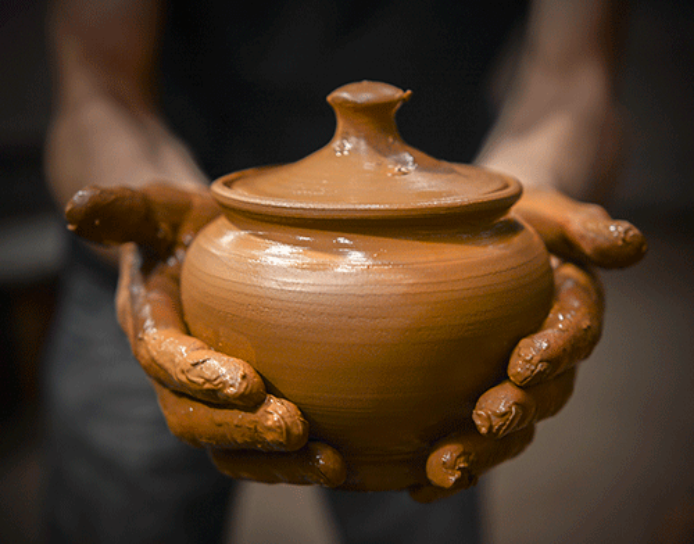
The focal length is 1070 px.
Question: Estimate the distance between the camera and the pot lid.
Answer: It's 438 millimeters away.

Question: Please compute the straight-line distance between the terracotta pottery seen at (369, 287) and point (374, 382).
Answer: The distance is about 36 millimeters.

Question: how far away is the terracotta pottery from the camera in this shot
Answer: Depth: 406 millimeters.

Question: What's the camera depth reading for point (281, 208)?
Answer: Maybe 417 millimeters.

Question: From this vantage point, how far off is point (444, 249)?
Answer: 418 millimeters from the camera.

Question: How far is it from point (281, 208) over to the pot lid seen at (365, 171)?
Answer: I'd say 43 millimeters.

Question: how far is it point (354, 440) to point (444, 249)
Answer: Straight line: 85 millimeters.

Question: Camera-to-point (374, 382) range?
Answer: It's roughly 410 millimeters from the lens.

